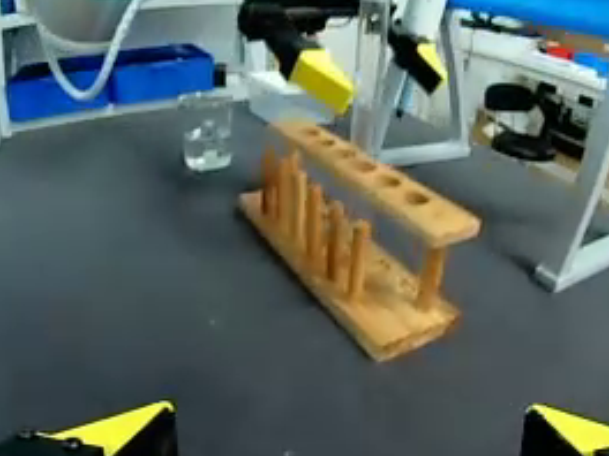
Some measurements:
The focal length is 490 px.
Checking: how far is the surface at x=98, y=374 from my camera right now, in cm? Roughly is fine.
27 centimeters.
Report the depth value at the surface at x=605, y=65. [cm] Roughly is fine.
183 centimeters.
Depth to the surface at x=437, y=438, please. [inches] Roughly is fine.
9 inches.
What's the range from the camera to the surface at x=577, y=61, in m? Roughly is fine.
1.90 meters.
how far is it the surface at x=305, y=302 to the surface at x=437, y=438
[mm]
143 millimeters.
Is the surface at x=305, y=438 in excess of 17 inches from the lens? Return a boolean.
False
